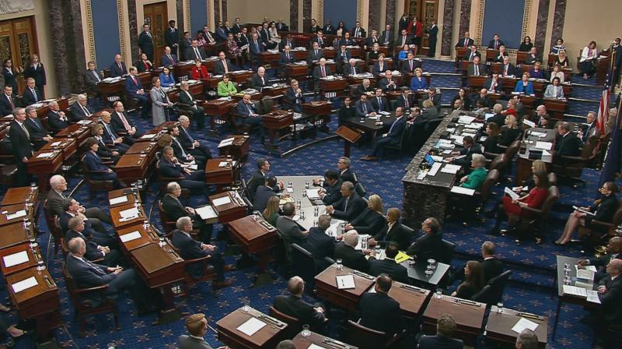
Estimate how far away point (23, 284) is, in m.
7.777
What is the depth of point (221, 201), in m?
10.266
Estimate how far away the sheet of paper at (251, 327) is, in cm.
704.7
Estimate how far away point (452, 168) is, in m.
11.477
